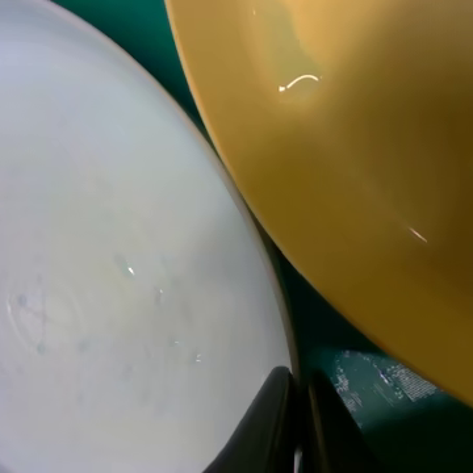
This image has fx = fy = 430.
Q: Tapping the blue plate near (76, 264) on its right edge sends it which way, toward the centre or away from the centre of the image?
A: away from the centre
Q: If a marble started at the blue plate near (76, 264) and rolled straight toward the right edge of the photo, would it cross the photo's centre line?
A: yes
